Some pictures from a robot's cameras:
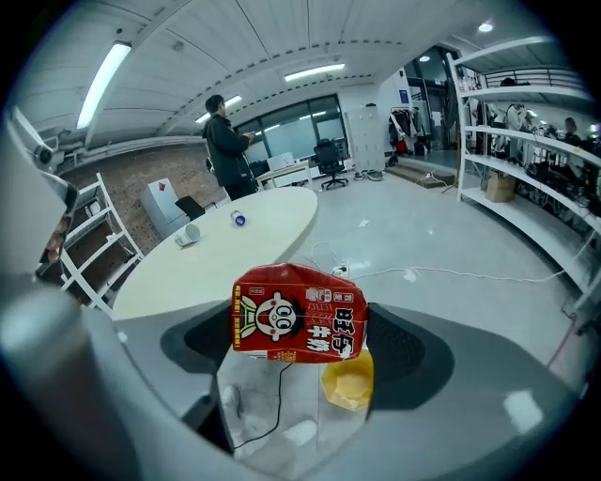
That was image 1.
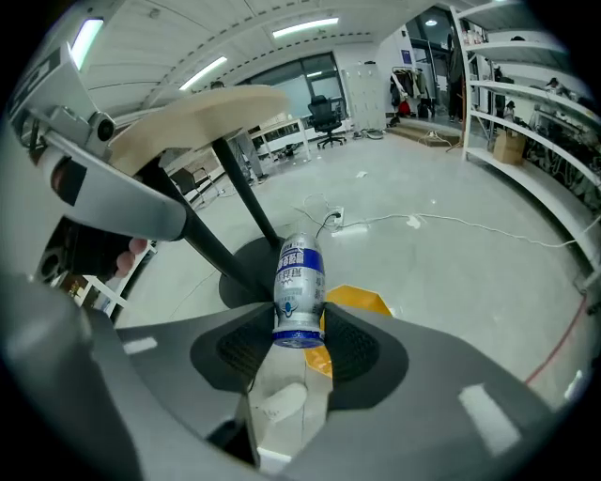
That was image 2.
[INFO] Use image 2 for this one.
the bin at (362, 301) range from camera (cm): 36
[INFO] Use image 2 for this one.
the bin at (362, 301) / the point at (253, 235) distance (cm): 99
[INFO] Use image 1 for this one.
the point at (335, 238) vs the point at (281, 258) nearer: point at (281, 258)
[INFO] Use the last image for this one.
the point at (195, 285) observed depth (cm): 93
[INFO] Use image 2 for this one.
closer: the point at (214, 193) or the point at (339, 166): point at (339, 166)
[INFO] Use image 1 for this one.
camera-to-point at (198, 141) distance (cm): 342
